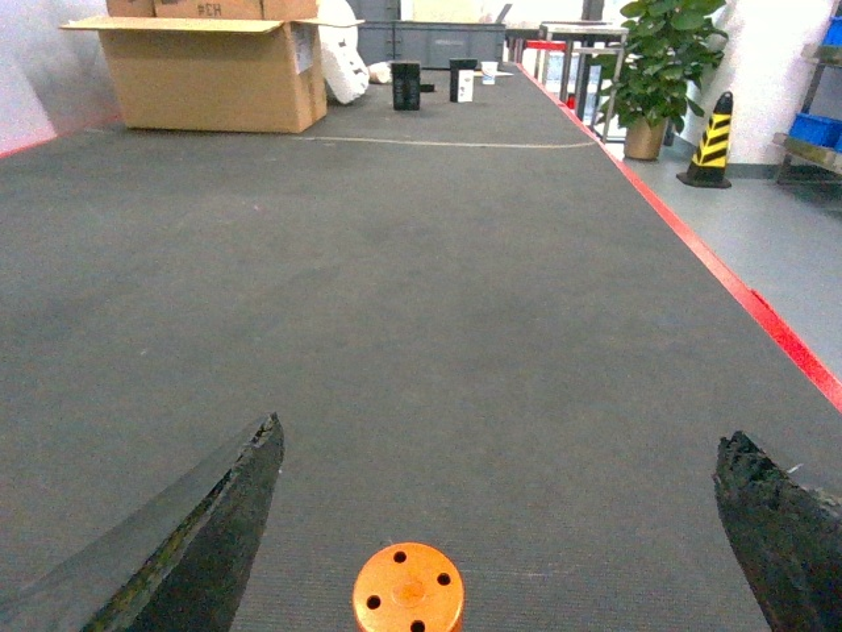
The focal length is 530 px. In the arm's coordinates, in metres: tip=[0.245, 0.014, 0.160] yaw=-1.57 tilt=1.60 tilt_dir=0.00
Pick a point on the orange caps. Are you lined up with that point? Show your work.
Orange caps: pixel (408, 589)
Where the gripper would land if lowered vertically: below the image
Offset right in the image ≈ -0.016 m
Offset up in the image ≈ 0.061 m
Image right, in the arm's axes = (cos(yaw), sin(yaw)) = (cos(-1.57), sin(-1.57)) = (0.001, -1.000)
Image up, in the arm's axes = (-sin(yaw), cos(yaw)) = (1.000, 0.001)
Move = offset right × image right + offset up × image up = -0.016 × (0.001, -1.000) + 0.061 × (1.000, 0.001) = (0.061, 0.016) m
Target = tip + move = (0.245, 0.014) + (0.061, 0.016) = (0.306, 0.030) m
Length of the move = √(0.061² + 0.016²) = 0.063 m
Lined up (within 0.02 m)? 0.063 ≥ 0.02, so no
